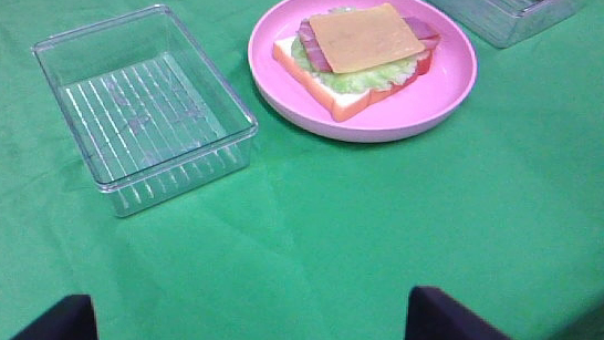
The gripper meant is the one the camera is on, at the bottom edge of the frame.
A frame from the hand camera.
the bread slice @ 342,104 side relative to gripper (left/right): Right.
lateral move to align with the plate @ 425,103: Right: 168 millimeters.
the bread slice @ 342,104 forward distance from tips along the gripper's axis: 371 millimeters.
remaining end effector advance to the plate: 393 millimeters.
